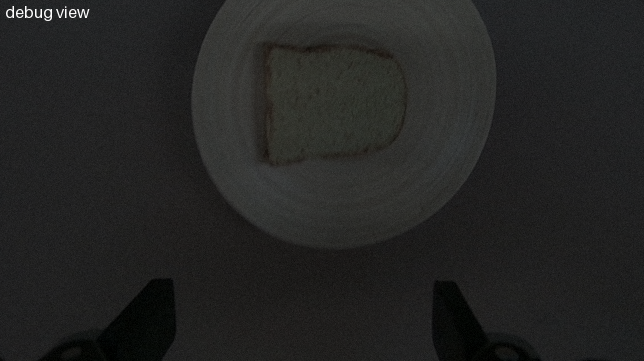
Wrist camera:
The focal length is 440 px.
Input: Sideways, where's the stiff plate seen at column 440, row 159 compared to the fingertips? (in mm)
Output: right by 128 millimeters
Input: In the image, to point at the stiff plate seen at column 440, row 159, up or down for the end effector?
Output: up
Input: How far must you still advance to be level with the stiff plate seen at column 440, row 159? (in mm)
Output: 312 millimeters
